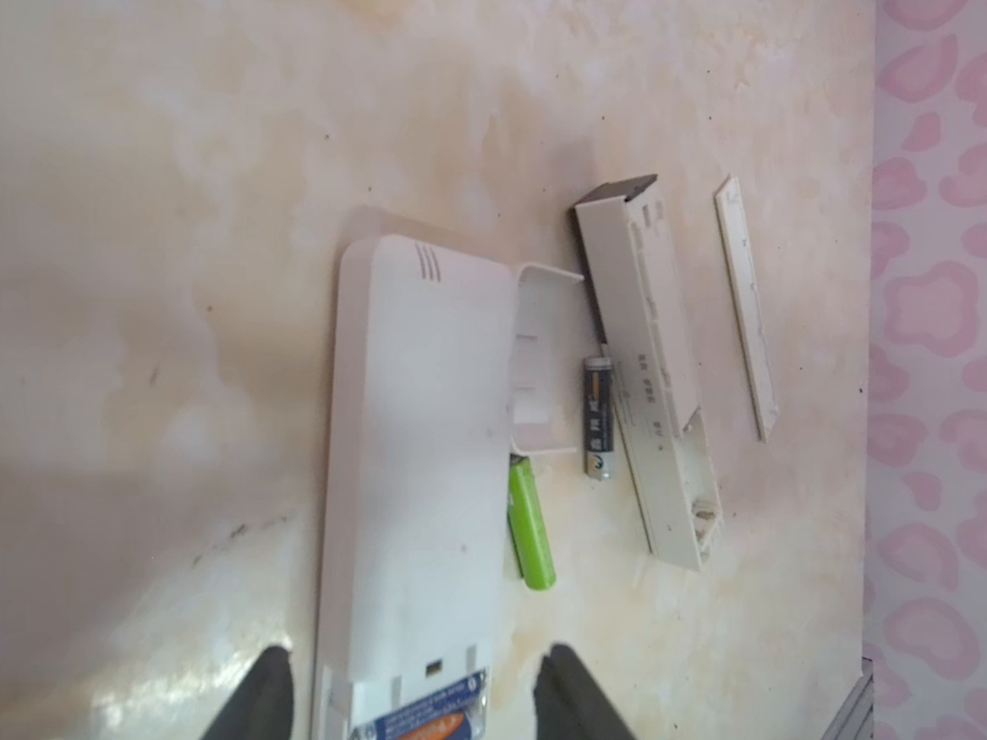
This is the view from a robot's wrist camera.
The curved white bay cover seen at column 546, row 348 left of the jaws? Return JSON. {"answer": false}
From the gripper, is the slimmer white remote seen at column 648, row 374 toward the right or left edge of the image? Return JSON. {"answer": "right"}
Would the fingertips undershoot the curved white bay cover seen at column 546, row 348 if the gripper advanced 90mm? Return JSON. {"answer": true}
Does the gripper undershoot the slimmer white remote seen at column 648, row 374 with its fingertips when it advances 70mm in its pointing direction? Return JSON. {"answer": true}
